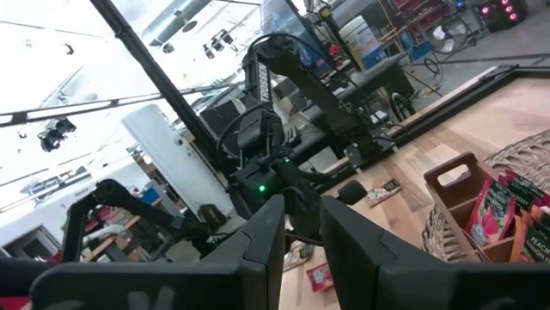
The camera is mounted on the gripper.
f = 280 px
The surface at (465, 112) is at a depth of 2 ft.
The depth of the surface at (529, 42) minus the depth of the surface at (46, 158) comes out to -4 ft.
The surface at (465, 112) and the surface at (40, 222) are 18 ft apart.
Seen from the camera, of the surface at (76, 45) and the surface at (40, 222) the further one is the surface at (40, 222).
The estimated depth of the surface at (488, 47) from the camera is 12 ft.
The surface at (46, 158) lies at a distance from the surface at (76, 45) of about 7 ft.
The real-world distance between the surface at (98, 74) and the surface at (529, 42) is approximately 17 ft.
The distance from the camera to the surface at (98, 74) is 12 ft.
